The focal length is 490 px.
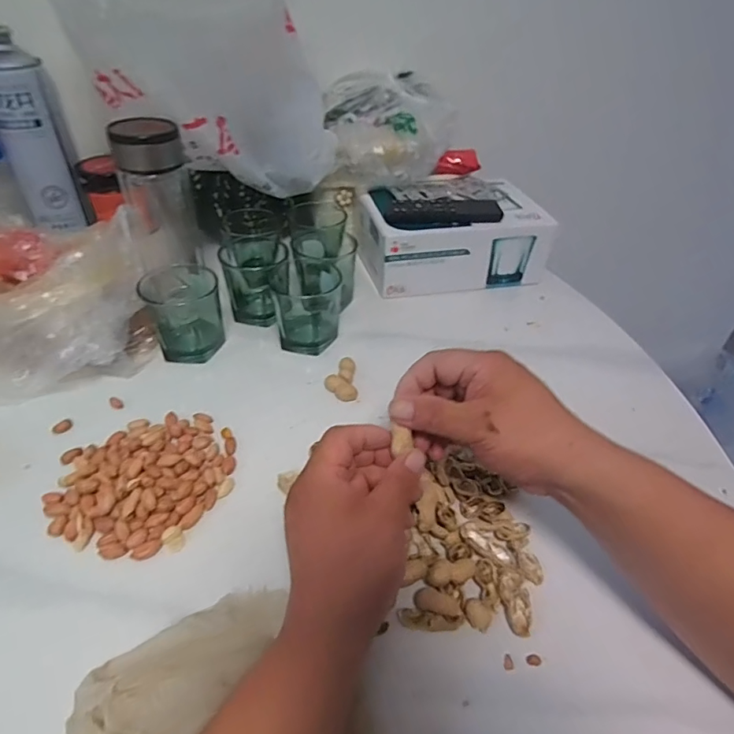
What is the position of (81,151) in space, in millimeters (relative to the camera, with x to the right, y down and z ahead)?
(-409, -309, 702)

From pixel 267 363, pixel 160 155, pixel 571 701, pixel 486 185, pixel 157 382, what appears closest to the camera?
pixel 571 701

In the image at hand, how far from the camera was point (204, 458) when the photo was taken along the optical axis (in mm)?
409

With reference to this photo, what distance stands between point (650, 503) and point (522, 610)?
115 mm

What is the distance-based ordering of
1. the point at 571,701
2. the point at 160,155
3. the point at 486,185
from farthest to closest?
the point at 486,185 > the point at 160,155 > the point at 571,701

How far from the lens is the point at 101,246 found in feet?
1.551

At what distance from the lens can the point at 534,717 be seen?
29.6 cm

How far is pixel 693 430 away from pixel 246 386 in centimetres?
45.5

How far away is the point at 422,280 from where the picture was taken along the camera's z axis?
2.130ft

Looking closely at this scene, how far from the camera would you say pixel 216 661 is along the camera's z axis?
10.96 inches

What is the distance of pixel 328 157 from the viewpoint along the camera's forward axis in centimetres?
62.6

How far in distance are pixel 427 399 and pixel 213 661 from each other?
0.196 m

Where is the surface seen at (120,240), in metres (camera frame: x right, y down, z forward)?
(-0.242, -0.124, 0.480)

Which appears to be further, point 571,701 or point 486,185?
point 486,185

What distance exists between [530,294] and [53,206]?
660 mm

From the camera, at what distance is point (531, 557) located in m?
0.356

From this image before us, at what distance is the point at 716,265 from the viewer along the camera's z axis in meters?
1.610

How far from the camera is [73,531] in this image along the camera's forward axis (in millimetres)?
357

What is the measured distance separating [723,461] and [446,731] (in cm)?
34.4

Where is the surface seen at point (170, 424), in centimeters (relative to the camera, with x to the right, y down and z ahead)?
(-17.6, 5.1, 43.8)

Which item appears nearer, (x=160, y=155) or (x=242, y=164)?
(x=160, y=155)

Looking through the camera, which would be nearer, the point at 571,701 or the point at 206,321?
the point at 571,701

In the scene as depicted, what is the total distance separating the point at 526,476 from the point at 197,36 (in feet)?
1.868
